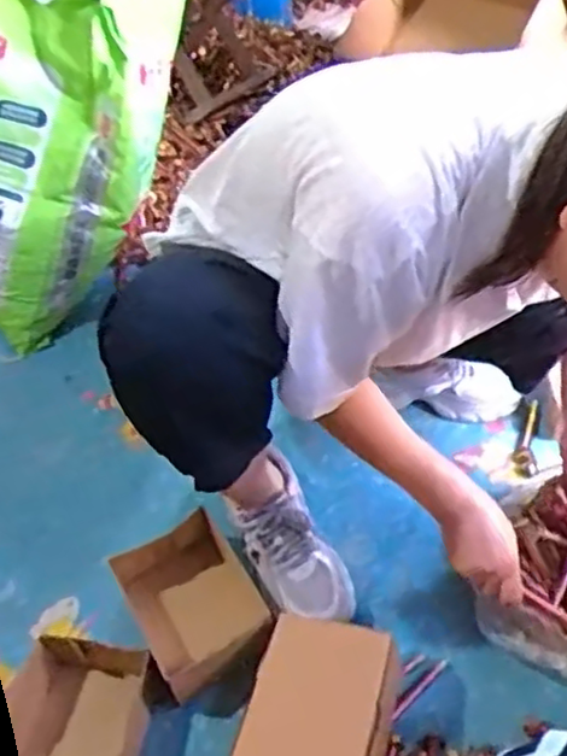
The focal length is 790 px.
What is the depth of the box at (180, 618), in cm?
92.1
